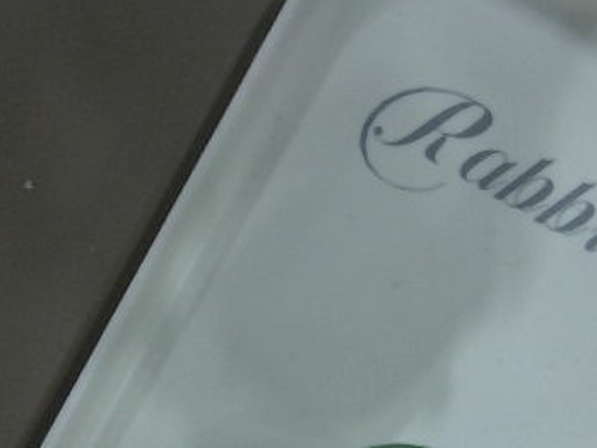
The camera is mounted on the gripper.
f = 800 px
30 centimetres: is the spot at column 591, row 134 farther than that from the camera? No.
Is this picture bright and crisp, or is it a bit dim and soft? It is rather dim and slightly soft, with muted colours.
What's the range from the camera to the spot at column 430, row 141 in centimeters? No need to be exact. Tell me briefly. About 20 centimetres from the camera.
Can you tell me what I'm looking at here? A close-up of a pale, flat item with a shiny edge, printed with fancy cursive lettering that starts "Rabb" and a bit of green at the bottom, lying against a dark grey-brown surface.
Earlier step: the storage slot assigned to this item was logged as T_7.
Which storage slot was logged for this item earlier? The storage slot logged earlier was T_7.
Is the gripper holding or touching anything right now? No gripper fingers are visible in the photo, so I can't see it holding or touching anything.
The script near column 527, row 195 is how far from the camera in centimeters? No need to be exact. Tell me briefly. Its depth is about 20 centimetres.
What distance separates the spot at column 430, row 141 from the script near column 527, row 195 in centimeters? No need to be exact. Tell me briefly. Straight line: 3 centimetres.
